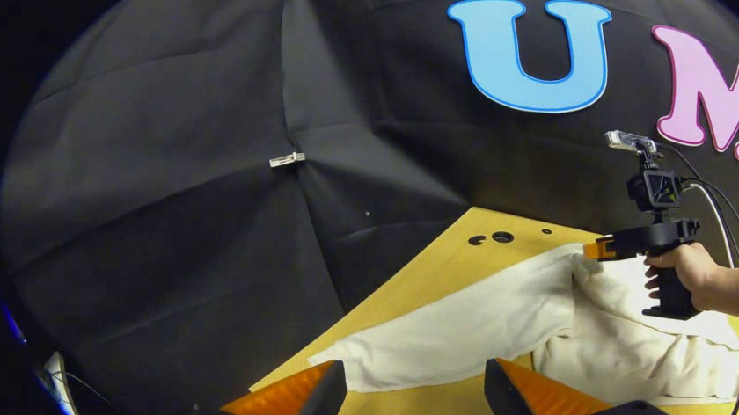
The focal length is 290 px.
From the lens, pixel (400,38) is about 23 in away.
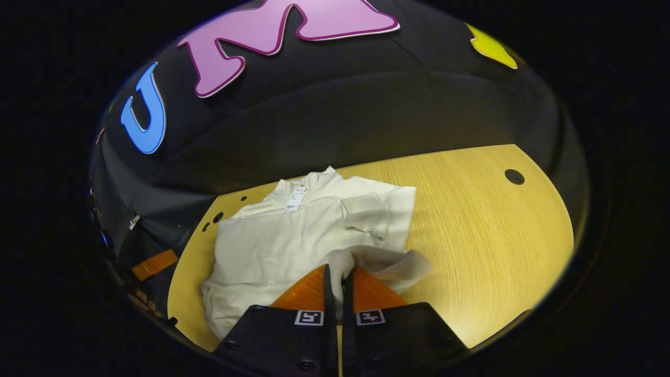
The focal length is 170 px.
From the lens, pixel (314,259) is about 10 in away.
